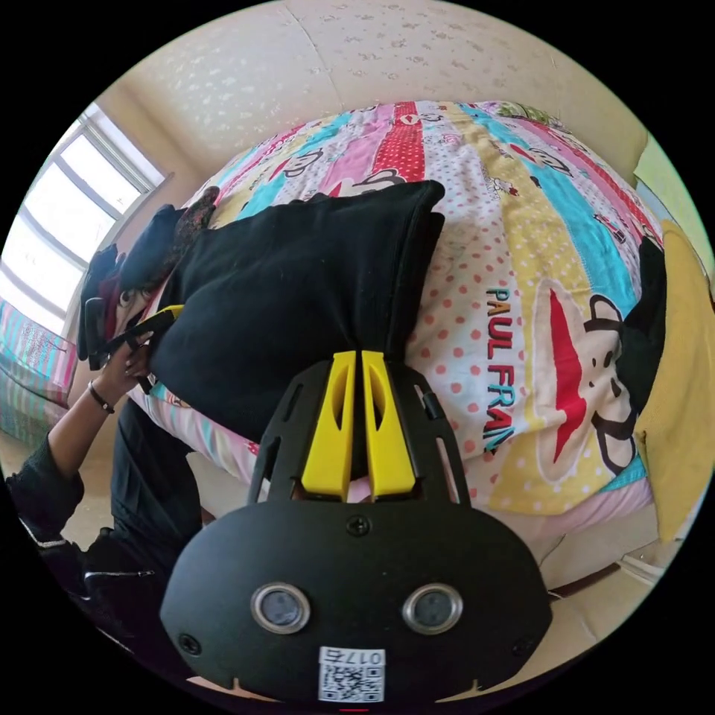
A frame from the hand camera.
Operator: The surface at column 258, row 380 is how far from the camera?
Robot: Approximately 15.5 cm.
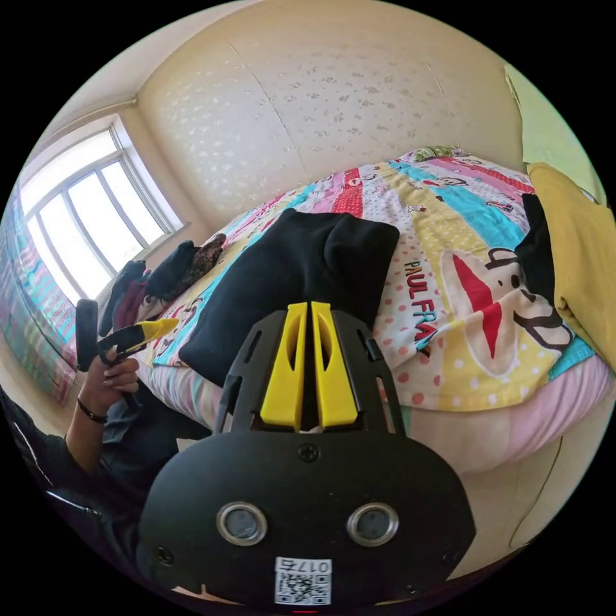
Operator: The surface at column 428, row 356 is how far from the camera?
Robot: Approximately 10.8 cm.
